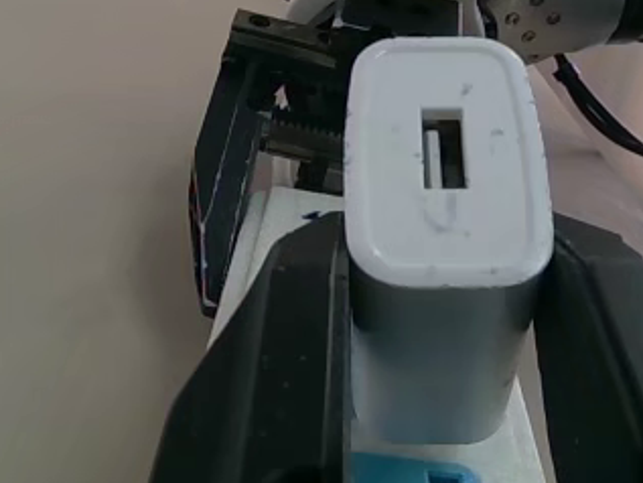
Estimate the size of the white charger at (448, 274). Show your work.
Actual span ~ 5.3 cm
Edges: (448, 37), (448, 441)
Span in pixels = 441 - 37 = 404 px
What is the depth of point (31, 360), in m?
0.180
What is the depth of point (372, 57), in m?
0.104
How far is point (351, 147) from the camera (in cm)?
9.5
